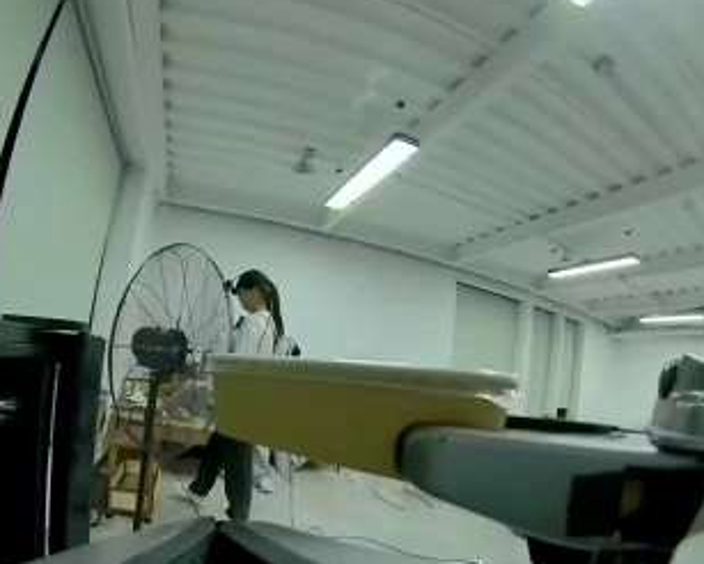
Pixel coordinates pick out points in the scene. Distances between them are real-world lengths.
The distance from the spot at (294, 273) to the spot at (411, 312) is 1.58 m.
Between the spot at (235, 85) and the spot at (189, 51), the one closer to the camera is the spot at (189, 51).
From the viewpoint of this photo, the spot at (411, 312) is 4.63 m away.
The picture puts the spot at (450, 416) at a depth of 0.13 m.
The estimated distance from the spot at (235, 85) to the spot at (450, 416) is 2.77 m.
